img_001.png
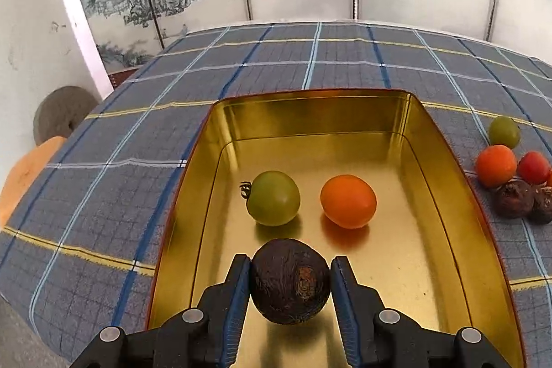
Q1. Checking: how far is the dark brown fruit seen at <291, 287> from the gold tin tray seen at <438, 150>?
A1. I'd say 0.148 meters.

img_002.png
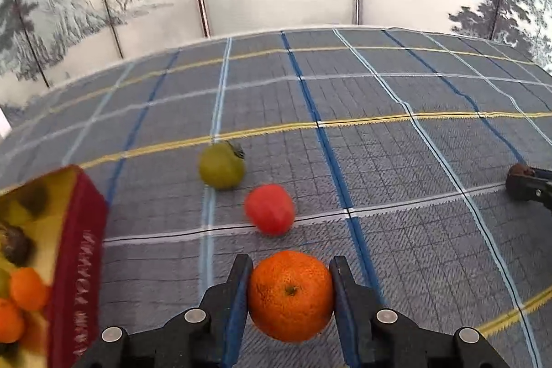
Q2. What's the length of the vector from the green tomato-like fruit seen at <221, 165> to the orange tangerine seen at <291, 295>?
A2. My estimate is 0.132 meters.

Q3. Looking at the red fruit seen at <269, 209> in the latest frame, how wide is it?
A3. About 0.031 meters.

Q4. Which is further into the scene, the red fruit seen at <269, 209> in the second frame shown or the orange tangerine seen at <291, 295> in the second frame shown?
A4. The more distant is the red fruit.

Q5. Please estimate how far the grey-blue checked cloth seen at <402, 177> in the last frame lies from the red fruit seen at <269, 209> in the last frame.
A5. I get 0.118 meters.

